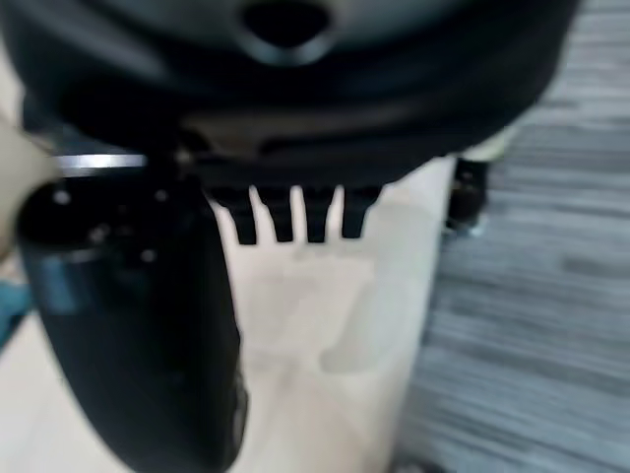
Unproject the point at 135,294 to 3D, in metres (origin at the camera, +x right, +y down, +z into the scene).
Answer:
(-0.039, 0.010, 0.065)

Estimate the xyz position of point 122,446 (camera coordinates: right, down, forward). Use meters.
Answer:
(-0.056, 0.059, 0.087)

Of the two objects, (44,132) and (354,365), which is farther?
(354,365)

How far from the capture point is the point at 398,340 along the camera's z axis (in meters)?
0.284

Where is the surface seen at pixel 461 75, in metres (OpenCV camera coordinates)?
(0.024, -0.028, 0.049)

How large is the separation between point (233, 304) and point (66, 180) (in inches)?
2.16

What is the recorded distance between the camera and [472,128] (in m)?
0.059

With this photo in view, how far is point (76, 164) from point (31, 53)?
0.080ft

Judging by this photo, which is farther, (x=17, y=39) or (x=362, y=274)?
(x=362, y=274)

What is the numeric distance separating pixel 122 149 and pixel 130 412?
0.067 meters

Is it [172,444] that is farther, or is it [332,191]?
[332,191]

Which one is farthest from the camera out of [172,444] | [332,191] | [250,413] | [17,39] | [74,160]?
[250,413]

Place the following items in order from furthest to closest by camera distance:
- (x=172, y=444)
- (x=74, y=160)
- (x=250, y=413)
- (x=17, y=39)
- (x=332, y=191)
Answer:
(x=250, y=413) > (x=332, y=191) > (x=172, y=444) > (x=74, y=160) > (x=17, y=39)

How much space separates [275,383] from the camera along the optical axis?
0.830ft

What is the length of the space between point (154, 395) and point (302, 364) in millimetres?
189

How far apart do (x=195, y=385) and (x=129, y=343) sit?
0.024 meters

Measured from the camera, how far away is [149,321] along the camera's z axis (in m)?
0.070

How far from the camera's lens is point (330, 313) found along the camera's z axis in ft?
0.872

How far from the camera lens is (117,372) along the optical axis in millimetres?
73

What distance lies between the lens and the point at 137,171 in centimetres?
6.8

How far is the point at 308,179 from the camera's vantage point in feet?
0.252

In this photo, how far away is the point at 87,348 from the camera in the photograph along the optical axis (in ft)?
0.224

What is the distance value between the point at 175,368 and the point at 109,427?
0.028 meters
